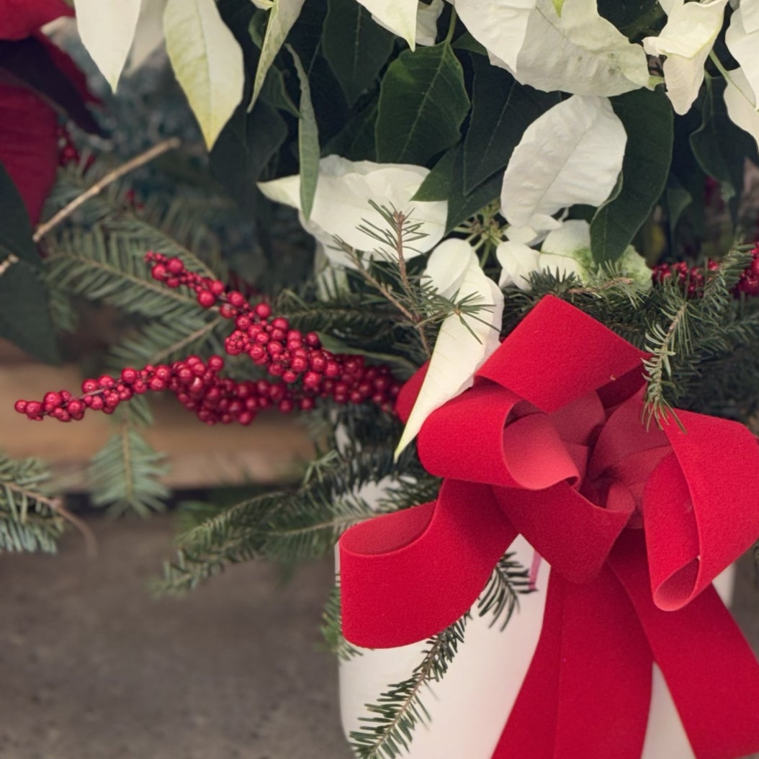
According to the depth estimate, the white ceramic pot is 88 centimeters from the camera.
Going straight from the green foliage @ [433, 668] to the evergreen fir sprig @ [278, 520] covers 11 centimeters.
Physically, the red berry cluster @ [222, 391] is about 16 centimeters in length.
